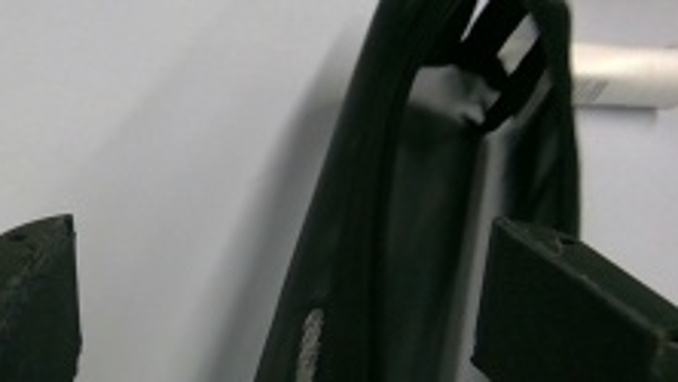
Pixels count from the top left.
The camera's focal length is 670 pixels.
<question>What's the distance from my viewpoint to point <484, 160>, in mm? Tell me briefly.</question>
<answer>266 mm or so.</answer>
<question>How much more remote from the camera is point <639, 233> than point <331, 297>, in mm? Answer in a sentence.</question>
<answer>Point <639, 233> is 127 mm farther back.</answer>
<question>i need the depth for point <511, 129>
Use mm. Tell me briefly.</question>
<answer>Roughly 267 mm.</answer>
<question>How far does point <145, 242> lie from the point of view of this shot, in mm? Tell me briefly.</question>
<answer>Depth: 215 mm.</answer>
